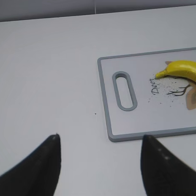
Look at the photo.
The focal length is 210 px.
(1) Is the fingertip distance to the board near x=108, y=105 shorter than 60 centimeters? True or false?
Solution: True.
